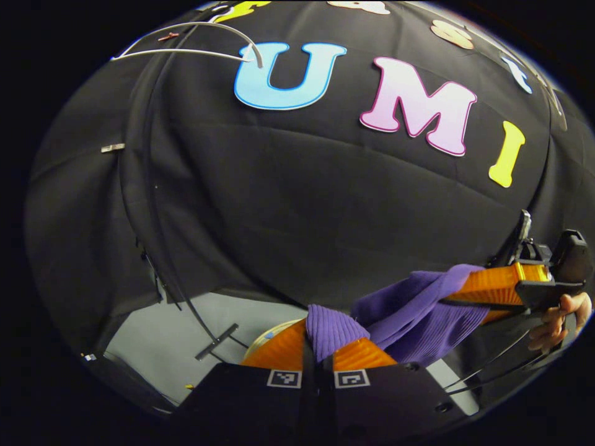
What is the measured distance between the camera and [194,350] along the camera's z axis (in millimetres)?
703

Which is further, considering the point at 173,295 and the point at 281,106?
the point at 173,295

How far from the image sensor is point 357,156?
51.8 cm

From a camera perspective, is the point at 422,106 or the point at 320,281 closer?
the point at 422,106

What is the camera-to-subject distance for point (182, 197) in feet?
2.301

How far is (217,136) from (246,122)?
11.4 cm

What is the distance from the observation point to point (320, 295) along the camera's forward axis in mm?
889

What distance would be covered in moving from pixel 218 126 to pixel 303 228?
49.0 centimetres

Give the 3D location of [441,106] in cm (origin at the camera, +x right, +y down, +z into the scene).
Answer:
(39.8, -38.9, 35.8)

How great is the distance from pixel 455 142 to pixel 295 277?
0.851 m

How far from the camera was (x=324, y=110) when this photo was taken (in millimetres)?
463

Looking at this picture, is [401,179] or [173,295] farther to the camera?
[173,295]

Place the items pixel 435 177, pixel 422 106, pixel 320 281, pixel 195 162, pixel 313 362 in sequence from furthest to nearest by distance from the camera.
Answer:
pixel 320 281 → pixel 195 162 → pixel 435 177 → pixel 422 106 → pixel 313 362

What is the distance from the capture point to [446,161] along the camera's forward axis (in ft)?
1.447

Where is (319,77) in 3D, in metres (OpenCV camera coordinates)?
(0.046, -0.460, 0.407)

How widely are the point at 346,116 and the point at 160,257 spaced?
953 mm

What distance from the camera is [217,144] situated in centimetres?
56.1

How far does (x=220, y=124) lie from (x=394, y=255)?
79.9cm

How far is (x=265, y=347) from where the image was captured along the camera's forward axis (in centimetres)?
9.8

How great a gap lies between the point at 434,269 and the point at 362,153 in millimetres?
612

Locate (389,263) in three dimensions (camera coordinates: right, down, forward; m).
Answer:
(0.356, 0.180, 0.697)

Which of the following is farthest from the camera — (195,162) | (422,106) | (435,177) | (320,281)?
(320,281)

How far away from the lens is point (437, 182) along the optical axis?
484 millimetres
